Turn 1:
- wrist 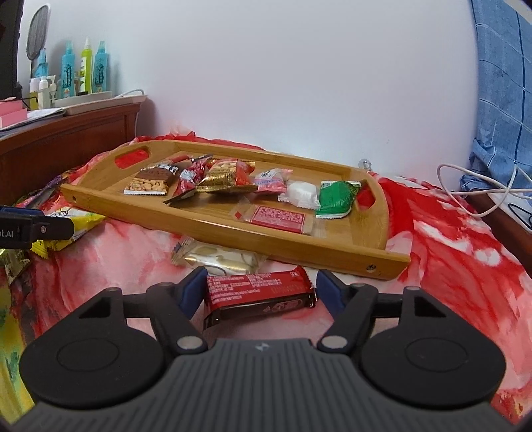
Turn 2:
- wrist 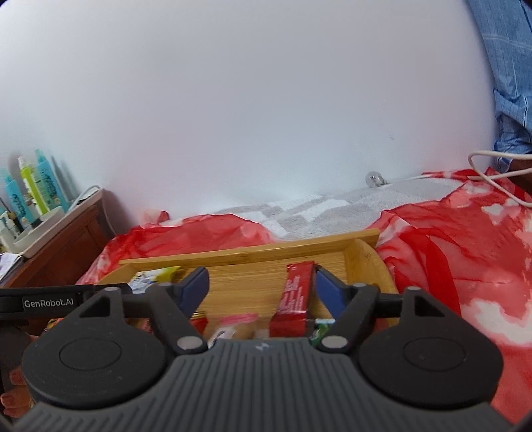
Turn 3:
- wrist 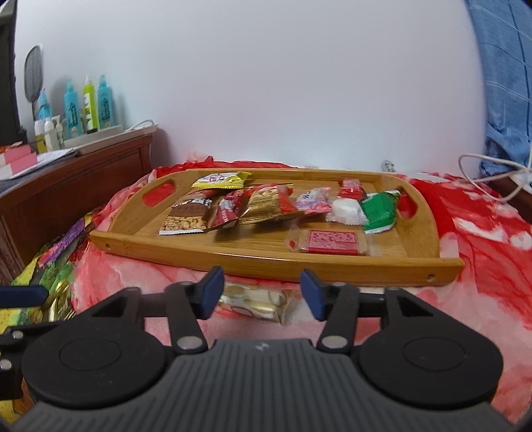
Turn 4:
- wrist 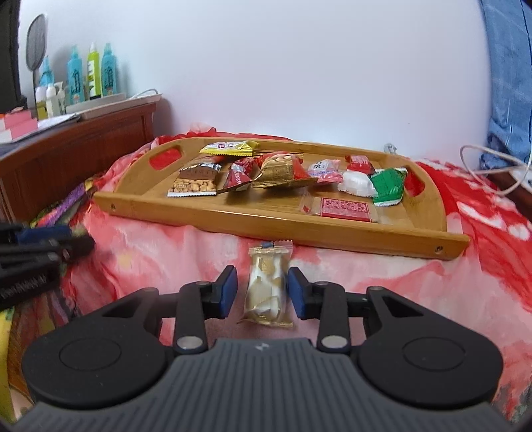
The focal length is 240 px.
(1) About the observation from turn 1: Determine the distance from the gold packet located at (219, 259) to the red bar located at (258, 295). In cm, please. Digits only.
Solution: 5.9
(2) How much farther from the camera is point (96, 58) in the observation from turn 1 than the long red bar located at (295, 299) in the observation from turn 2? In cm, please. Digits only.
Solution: 32.8
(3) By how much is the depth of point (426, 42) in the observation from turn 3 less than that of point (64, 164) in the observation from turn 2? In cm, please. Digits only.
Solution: 15.6
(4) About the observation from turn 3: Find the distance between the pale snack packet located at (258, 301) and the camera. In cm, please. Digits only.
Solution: 16.4
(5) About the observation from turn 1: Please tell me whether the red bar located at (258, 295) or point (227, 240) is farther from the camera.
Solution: point (227, 240)
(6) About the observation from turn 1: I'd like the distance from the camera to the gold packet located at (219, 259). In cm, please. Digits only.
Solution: 17.8
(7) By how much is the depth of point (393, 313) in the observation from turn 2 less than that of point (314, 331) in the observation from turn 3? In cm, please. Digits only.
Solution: 7.1
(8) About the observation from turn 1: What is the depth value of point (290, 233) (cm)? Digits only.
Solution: 18.9
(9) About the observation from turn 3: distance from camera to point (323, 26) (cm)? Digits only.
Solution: 47.2
